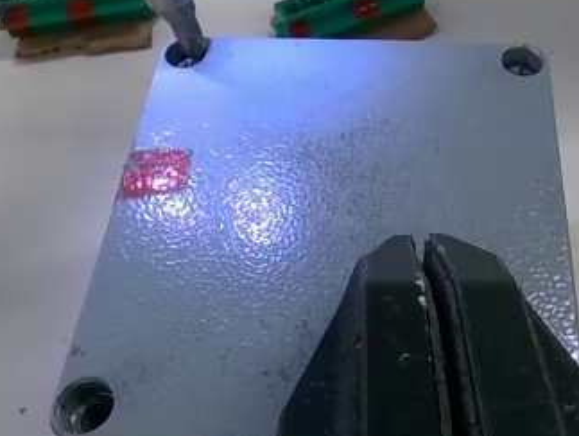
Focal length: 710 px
> I'd like the distance from the camera to pixel (517, 420).
(A) 9.1 centimeters
(B) 6.0 centimeters
(C) 3.9 centimeters
(D) 2.6 centimeters
(B) 6.0 centimeters
> Checking: how far is pixel (422, 295) from my camera right now?
(A) 8.4 centimeters
(B) 2.5 centimeters
(C) 15.2 centimeters
(D) 4.6 centimeters
(A) 8.4 centimeters
> Depth to pixel (380, 341), please.
(A) 2.4 centimeters
(B) 12.8 centimeters
(C) 4.2 centimeters
(D) 7.3 centimeters
(D) 7.3 centimeters
> From where this photo was taken, how far away is pixel (576, 384)?
(A) 6.6 centimeters
(B) 11.6 centimeters
(A) 6.6 centimeters
